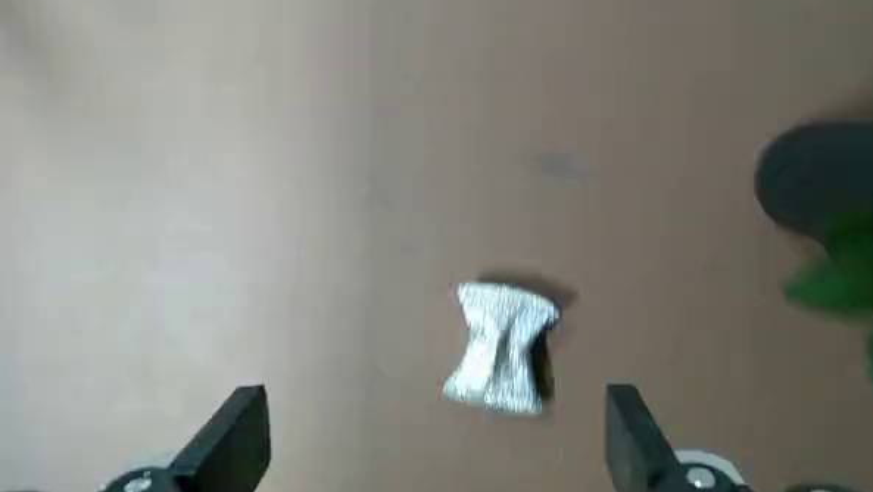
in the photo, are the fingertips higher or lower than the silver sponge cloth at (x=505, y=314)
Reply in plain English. The fingertips are lower in the photo.
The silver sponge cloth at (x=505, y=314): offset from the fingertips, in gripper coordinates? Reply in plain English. The hand-frame displacement from the fingertips to the silver sponge cloth at (x=505, y=314) is 3.7 centimetres to the right, 10.0 centimetres down and 35.8 centimetres forward.
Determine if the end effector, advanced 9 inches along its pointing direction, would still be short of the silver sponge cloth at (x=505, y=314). Yes.
